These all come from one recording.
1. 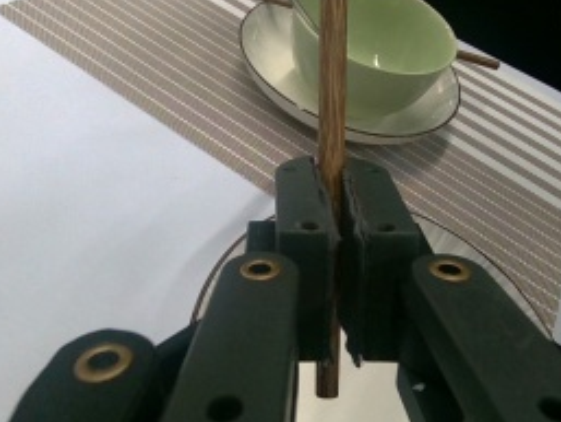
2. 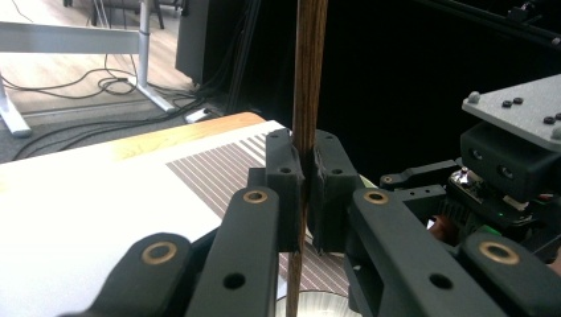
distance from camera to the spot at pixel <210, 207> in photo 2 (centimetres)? around 40.7cm
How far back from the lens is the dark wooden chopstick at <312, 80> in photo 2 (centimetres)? around 8.8cm
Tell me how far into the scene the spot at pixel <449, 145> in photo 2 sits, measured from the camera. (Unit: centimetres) around 115.7cm
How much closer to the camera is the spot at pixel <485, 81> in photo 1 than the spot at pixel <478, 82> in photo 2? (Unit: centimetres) 59.3cm
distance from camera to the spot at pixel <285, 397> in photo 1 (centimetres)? around 5.4cm
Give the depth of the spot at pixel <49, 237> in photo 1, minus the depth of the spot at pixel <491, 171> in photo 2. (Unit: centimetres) 9.7cm
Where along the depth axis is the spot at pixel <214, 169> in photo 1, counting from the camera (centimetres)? around 30.8cm
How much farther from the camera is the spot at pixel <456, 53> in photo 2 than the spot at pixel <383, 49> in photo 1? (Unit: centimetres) 68.3cm
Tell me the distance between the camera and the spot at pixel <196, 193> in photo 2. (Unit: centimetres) around 42.1cm
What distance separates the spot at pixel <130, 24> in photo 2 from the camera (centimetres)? around 290.2cm
